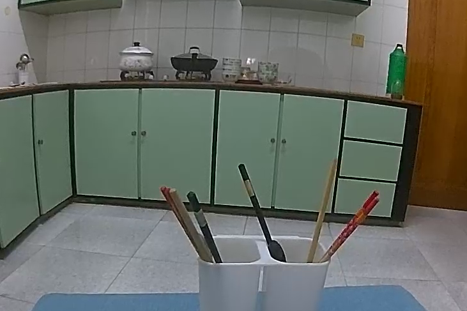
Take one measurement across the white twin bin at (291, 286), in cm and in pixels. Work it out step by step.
Real size: about 14.0 cm
Edge pixels: (199, 291), (321, 291)
Size in the image = 321 - 199 = 122 px
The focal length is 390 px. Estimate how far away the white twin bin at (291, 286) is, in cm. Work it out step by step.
Distance = focal length * real size / size in the image = 390 * 14.0 / 122 = 44.8 cm
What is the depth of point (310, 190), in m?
2.264
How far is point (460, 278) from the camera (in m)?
1.712
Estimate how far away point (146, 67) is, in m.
2.278
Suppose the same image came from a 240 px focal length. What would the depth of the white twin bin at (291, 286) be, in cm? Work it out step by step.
Distance = focal length * real size / size in the image = 240 * 14.0 / 122 = 27.5 cm
